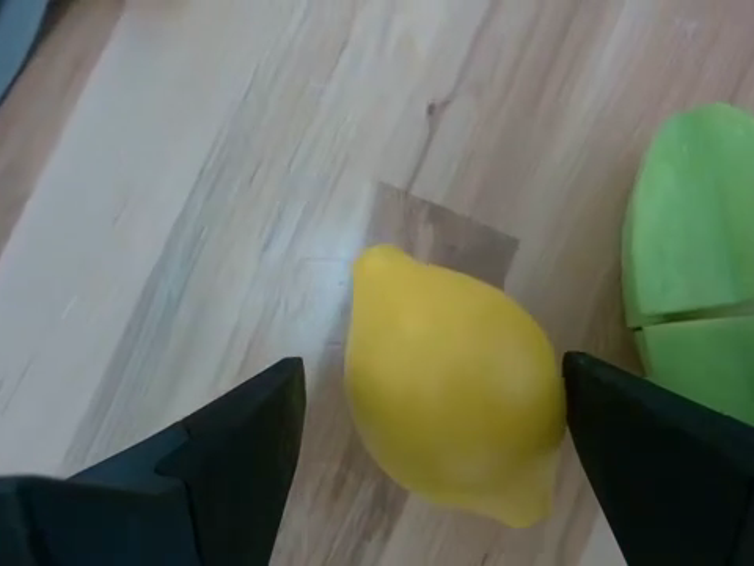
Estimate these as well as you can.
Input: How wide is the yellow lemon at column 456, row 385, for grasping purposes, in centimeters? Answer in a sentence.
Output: The breadth of the yellow lemon at column 456, row 385 is about 4.5 cm.
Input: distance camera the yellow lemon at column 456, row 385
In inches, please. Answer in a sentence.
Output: From where the picture was taken, the yellow lemon at column 456, row 385 is about 3.8 in away.
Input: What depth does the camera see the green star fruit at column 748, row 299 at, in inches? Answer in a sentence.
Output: Looking through the camera, the green star fruit at column 748, row 299 is about 3.6 in away.
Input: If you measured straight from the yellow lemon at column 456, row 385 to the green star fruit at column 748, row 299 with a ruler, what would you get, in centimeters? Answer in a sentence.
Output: In the real scene, the yellow lemon at column 456, row 385 and the green star fruit at column 748, row 299 are separated by 5.5 cm, point to point.
